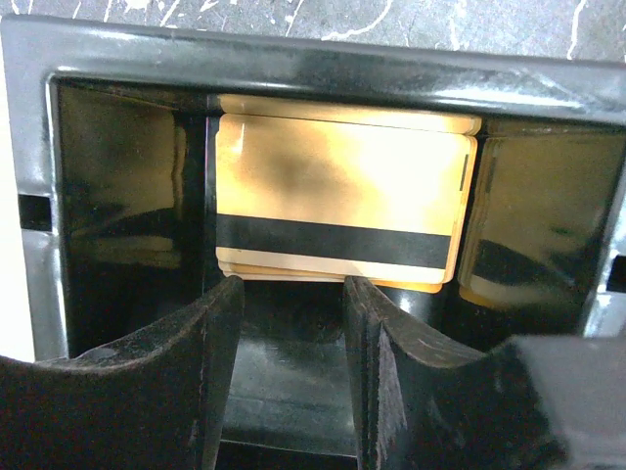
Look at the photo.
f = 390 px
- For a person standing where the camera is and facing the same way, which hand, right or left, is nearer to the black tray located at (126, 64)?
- left
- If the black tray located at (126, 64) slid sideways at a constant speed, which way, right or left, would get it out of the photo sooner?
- left
